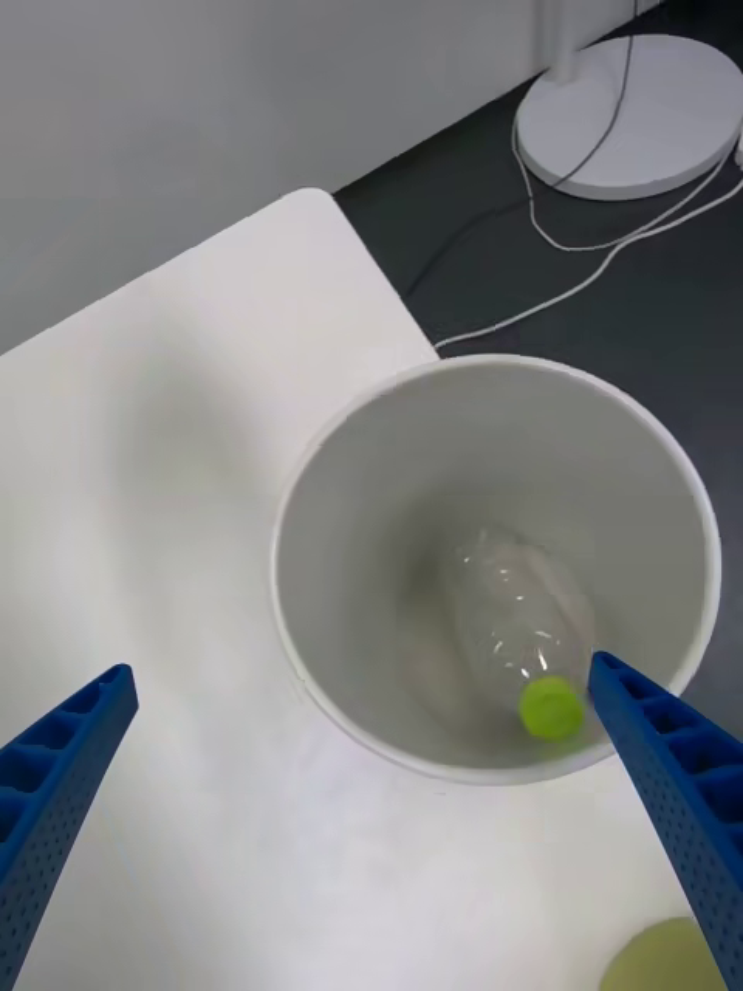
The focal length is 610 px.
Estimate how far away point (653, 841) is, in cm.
41.2
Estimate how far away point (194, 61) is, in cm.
133.8
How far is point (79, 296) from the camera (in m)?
1.670
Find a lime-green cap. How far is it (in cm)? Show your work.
Pixel: (553, 706)
Opposite edges: (519, 707), (582, 707)
Span in pixels = 582 - 519 = 63 px
Actual span ≈ 3.0 cm
Distance from the camera = focal length × actual span / span in pixels = 610 × 3.0 / 63 = 29.0 cm
